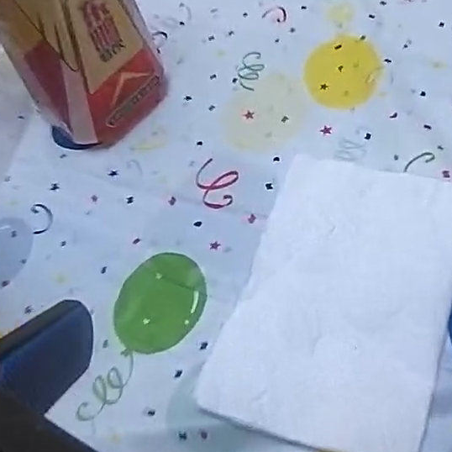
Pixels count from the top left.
Prompt: 1.5 in: is the white tissue seen at (326, 353) wider than that?
Response: yes

